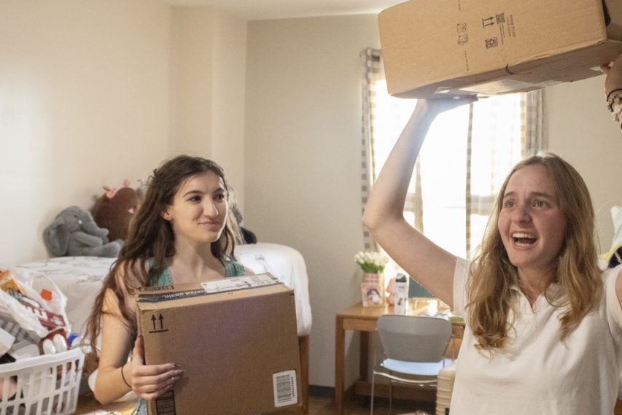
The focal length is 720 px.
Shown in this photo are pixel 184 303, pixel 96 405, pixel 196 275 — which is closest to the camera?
pixel 184 303

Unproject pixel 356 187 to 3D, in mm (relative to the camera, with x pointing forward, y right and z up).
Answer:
(4652, 299, 132)

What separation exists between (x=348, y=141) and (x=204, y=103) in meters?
0.94

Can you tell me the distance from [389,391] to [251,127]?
198 centimetres

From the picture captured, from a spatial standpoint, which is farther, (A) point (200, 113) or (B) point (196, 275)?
(A) point (200, 113)

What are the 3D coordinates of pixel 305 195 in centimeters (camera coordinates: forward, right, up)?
(480, -4, 8)

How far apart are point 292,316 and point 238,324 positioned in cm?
10

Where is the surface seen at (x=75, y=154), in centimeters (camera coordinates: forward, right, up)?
(380, -122, 27)

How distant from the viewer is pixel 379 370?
445 centimetres

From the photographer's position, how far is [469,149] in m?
4.33

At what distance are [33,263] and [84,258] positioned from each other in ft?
0.79

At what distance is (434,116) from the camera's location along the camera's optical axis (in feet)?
4.61

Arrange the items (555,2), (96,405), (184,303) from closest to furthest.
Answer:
(555,2), (184,303), (96,405)

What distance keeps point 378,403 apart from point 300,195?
4.74 feet

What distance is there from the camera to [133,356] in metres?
1.33

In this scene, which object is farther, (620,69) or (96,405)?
(96,405)

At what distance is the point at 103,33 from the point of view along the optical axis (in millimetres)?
3996

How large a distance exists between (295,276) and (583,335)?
3059mm

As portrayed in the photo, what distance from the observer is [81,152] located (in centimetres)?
384

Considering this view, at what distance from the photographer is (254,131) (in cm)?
493

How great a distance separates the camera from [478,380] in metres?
1.21

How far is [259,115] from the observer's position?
16.1 feet

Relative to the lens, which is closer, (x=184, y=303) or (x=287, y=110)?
(x=184, y=303)
